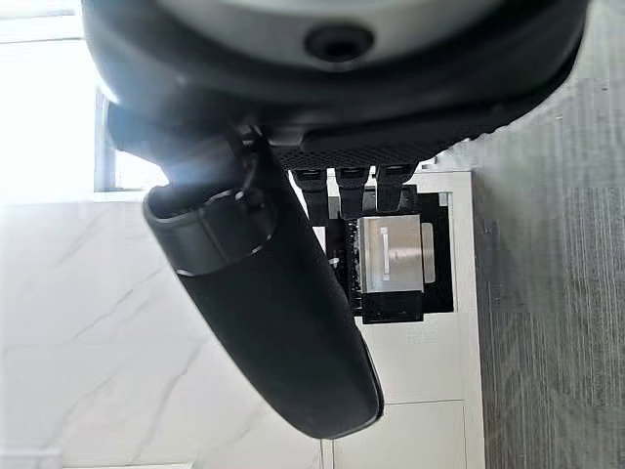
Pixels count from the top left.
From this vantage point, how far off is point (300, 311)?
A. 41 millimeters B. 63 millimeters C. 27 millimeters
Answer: B. 63 millimeters
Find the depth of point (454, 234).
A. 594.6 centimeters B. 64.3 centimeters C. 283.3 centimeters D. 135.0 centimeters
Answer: D. 135.0 centimeters
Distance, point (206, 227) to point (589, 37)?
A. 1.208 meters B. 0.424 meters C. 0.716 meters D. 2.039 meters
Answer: A. 1.208 meters
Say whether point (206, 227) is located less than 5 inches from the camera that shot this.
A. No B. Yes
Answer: B. Yes
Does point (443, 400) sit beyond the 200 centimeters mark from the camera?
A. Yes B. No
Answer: B. No
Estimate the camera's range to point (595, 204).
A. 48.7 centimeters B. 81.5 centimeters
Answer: B. 81.5 centimeters
